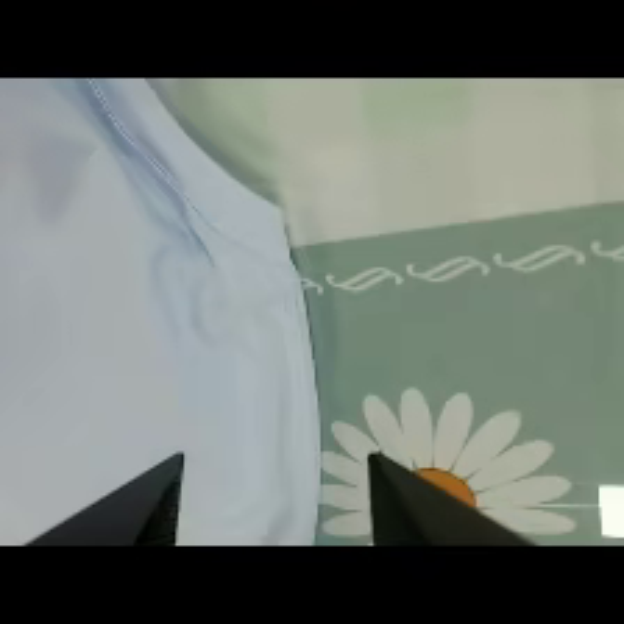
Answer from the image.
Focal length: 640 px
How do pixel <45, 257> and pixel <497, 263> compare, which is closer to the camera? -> pixel <497, 263>
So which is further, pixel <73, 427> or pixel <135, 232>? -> pixel <73, 427>
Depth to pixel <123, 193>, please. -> roughly 31.2 centimetres
